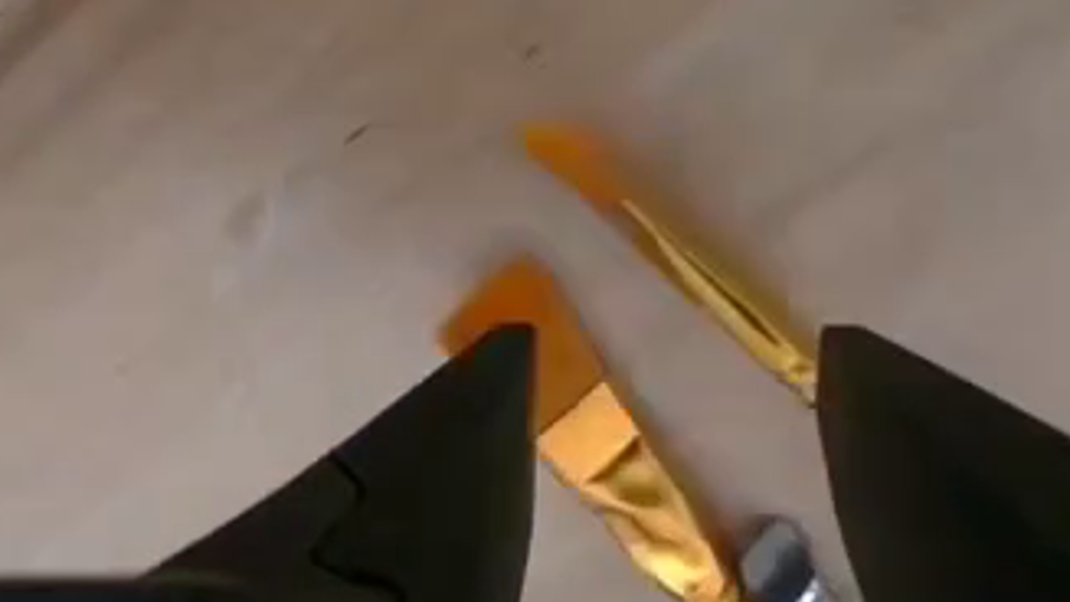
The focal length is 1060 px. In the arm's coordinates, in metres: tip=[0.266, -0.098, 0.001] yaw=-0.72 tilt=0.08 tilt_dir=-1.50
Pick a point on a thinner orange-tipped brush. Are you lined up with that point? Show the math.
Thinner orange-tipped brush: pixel (675, 266)
Spot straight below the gripper: (672, 325)
Error right in the image ≈ 0.001 m
Error up in the image ≈ 0.008 m
Image right, in the arm's axes = (cos(yaw), sin(yaw)) = (cos(-0.72), sin(-0.72)) = (0.752, -0.659)
Image up, in the arm's axes = (-sin(yaw), cos(yaw)) = (0.659, 0.752)
Move = error right × image right + error up × image up = 0.001 × (0.752, -0.659) + 0.008 × (0.659, 0.752) = (0.006, 0.005) m
Goal = tip + move = (0.266, -0.098) + (0.006, 0.005) = (0.272, -0.093) m
Length of the move = √(0.006² + 0.005²) = 0.008 m
Lined up (within 0.02 m)? 0.008 < 0.02, so yes
